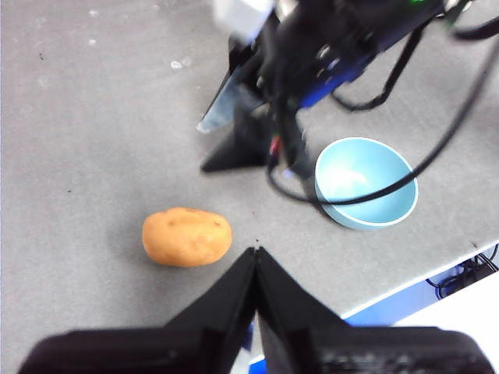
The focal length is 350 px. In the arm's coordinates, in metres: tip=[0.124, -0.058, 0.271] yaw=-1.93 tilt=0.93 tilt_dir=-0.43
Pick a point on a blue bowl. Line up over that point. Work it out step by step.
Blue bowl: pixel (366, 182)
Spot straight below the gripper: (233, 364)
Error right in the image ≈ 0.165 m
Error up in the image ≈ 0.212 m
Image right, in the arm's axes = (cos(yaw), sin(yaw)) = (cos(-1.93), sin(-1.93)) = (-0.352, -0.936)
Image up, in the arm's axes = (-sin(yaw), cos(yaw)) = (0.936, -0.352)
Move = error right · image right + error up · image up = 0.165 · (-0.352, -0.936) + 0.212 · (0.936, -0.352) = (0.140, -0.229) m
Target = tip + move = (0.124, -0.058) + (0.140, -0.229) = (0.264, -0.287) m
Distance to move = √(0.140² + (-0.229)²) = 0.268 m
Lined up to begin with (within 0.02 m)? 0.268 ≥ 0.02, so no
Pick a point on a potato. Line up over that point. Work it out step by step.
Potato: pixel (188, 236)
Spot straight below the gripper: (233, 364)
Error right in the image ≈ -0.049 m
Error up in the image ≈ 0.105 m
Image right, in the arm's axes = (cos(yaw), sin(yaw)) = (cos(-1.93), sin(-1.93)) = (-0.352, -0.936)
Image up, in the arm's axes = (-sin(yaw), cos(yaw)) = (0.936, -0.352)
Move = error right · image right + error up · image up = -0.049 · (-0.352, -0.936) + 0.105 · (0.936, -0.352) = (0.116, 0.009) m
Target = tip + move = (0.124, -0.058) + (0.116, 0.009) = (0.240, -0.049) m
Distance to move = √(0.116² + 0.009²) = 0.116 m
Lined up to begin with (within 0.02 m)? 0.116 ≥ 0.02, so no
